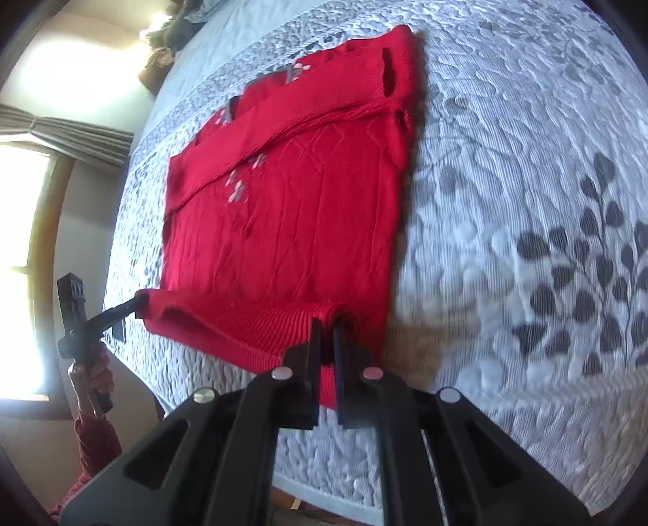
- What's the camera-distance offset of the surface at column 190, row 169 beyond the surface at column 401, row 219 (m)?
- approximately 0.211 meters
- Are the camera and the surface at column 263, row 149 more than 0.2 meters apart? True or false?
- true
- Which is closest to the camera between the surface at column 177, row 114 and the surface at column 270, row 104?
- the surface at column 270, row 104
- How far into the scene is the surface at column 317, row 448, counting from the camera (m)?
- approximately 0.212 meters
- Tell me the distance between the camera and the surface at column 363, row 253. Answer in m.
- approximately 0.199 meters
